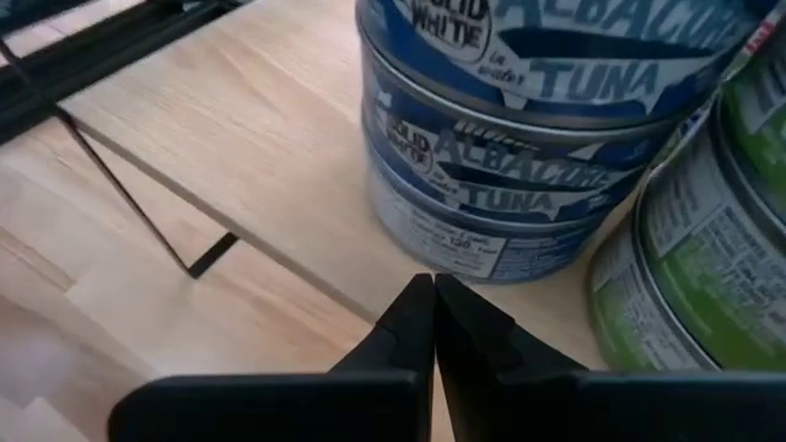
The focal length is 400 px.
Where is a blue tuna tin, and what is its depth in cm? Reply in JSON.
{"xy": [555, 63], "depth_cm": 6.8}
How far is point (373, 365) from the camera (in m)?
0.06
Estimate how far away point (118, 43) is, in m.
0.45
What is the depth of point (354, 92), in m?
0.18
